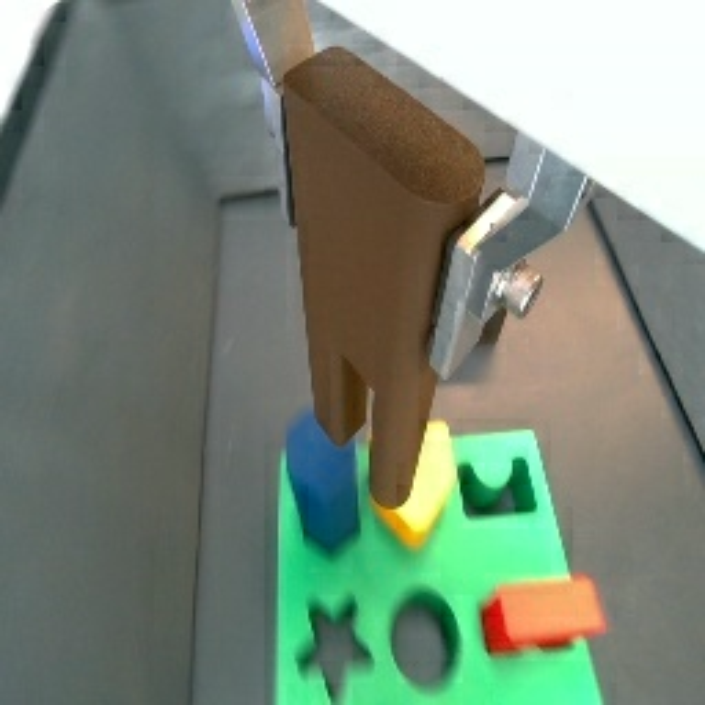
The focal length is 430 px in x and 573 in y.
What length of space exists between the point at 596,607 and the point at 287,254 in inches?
16.76

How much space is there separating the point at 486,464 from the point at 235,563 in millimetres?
237

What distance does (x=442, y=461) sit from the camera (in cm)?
32.4

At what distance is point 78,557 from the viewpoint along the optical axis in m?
0.32

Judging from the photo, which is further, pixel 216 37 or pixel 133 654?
pixel 216 37

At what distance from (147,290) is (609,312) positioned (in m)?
0.52

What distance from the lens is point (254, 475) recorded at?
43.3cm

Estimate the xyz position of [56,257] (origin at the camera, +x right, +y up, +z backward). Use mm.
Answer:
(-262, 67, -389)

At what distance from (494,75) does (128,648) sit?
37.8 cm

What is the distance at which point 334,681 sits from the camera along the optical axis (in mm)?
352

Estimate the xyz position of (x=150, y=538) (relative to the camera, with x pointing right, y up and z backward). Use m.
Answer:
(-0.167, -0.118, -0.368)

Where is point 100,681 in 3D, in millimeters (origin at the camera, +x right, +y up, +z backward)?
(-175, -176, -307)

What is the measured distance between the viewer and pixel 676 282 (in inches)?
18.56

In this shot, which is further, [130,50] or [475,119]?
[475,119]

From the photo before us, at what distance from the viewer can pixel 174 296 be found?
476 millimetres

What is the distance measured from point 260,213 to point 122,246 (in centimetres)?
19.4

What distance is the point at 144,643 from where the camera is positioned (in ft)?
1.10

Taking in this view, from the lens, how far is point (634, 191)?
0.218 ft

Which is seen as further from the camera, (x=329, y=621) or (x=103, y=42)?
(x=103, y=42)

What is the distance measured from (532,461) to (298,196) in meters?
0.31

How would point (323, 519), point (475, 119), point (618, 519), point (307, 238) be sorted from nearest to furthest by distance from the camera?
point (307, 238)
point (323, 519)
point (618, 519)
point (475, 119)

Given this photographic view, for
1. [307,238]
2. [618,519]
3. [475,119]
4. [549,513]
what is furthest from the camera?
[475,119]

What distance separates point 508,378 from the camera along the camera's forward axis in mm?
467
